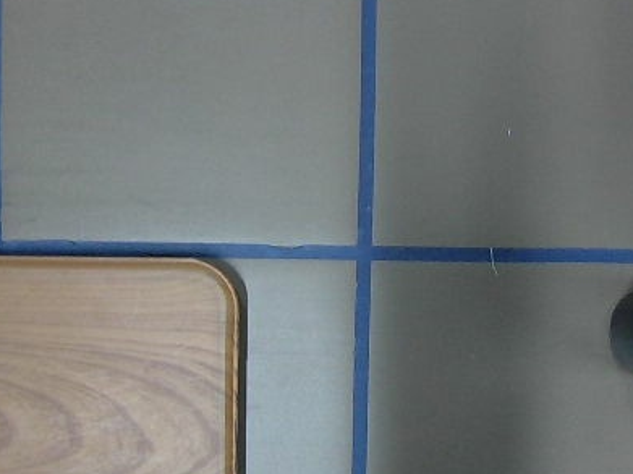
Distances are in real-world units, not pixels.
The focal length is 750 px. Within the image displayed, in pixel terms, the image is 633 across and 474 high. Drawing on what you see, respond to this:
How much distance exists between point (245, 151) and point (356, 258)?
10.2 centimetres

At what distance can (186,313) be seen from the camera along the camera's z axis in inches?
20.01

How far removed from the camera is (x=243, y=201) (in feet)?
1.662

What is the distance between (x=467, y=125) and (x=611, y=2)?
12.8 cm

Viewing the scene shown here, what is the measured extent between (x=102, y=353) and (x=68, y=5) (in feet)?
0.748

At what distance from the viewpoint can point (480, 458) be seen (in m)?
0.504

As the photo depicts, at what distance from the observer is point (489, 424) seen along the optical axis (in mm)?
503

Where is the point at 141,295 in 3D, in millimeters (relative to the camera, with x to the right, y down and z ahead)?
(-114, 38, 510)

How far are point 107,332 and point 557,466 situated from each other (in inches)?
12.45

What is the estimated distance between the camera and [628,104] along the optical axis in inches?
19.25

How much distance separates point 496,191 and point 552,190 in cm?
3.9

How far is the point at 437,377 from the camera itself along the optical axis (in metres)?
0.504

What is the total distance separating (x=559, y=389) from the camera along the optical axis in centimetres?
49.9

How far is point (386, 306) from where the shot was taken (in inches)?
19.83

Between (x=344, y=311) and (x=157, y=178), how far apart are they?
0.495 ft

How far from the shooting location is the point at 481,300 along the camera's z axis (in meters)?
0.500

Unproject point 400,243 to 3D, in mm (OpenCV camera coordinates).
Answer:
(56, 4, 502)

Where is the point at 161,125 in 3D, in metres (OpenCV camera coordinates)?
(-0.101, -0.073, 0.508)
